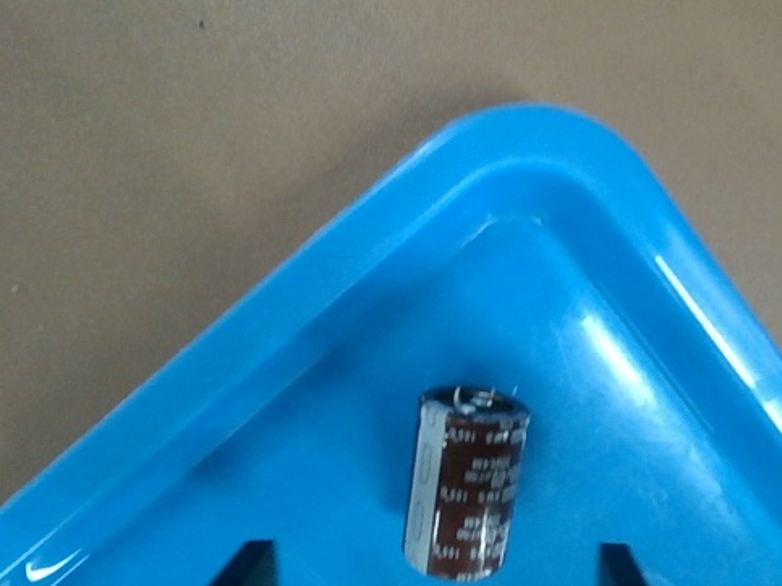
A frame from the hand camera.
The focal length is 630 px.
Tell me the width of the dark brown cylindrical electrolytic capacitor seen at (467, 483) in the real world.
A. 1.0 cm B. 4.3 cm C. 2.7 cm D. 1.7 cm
C
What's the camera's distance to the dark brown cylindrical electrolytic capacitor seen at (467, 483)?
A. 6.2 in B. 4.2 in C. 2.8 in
A
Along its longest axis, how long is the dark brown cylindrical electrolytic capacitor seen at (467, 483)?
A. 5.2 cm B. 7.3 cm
A
